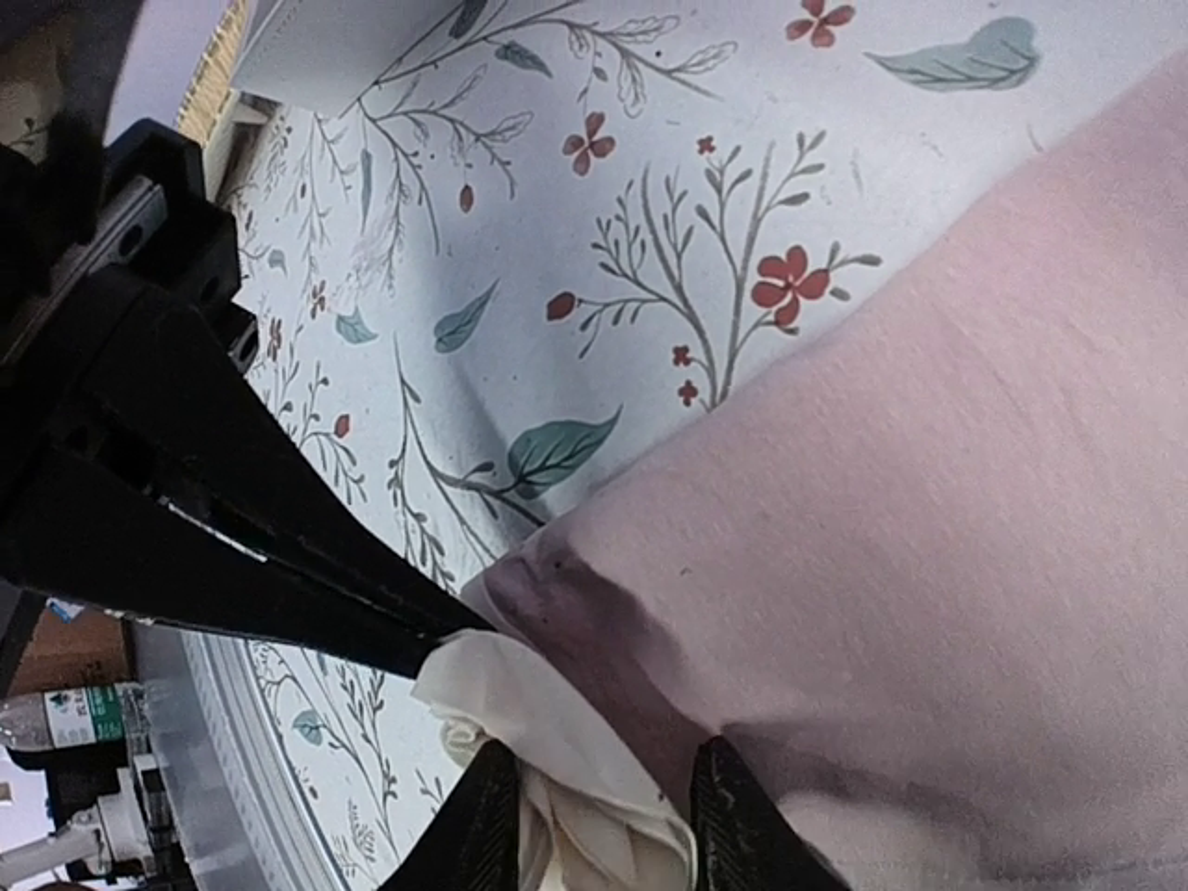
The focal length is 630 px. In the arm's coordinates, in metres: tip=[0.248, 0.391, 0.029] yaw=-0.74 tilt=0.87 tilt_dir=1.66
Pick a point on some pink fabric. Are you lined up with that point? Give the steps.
Pink fabric: pixel (901, 574)
Spot straight below the gripper: (605, 765)
Gap right in the picture ≈ 0.044 m
Gap up in the picture ≈ 0.032 m
Picture right, in the arm's axes = (cos(yaw), sin(yaw)) = (cos(-0.74), sin(-0.74)) = (0.738, -0.674)
Picture up, in the arm's axes = (-sin(yaw), cos(yaw)) = (0.674, 0.738)
Move = gap right · picture right + gap up · picture up = 0.044 · (0.738, -0.674) + 0.032 · (0.674, 0.738) = (0.054, -0.006) m
Target = tip + move = (0.248, 0.391) + (0.054, -0.006) = (0.302, 0.385) m
Length of the move = √(0.054² + (-0.006)²) = 0.054 m
Lined up (within 0.02 m)? 0.054 ≥ 0.02, so no
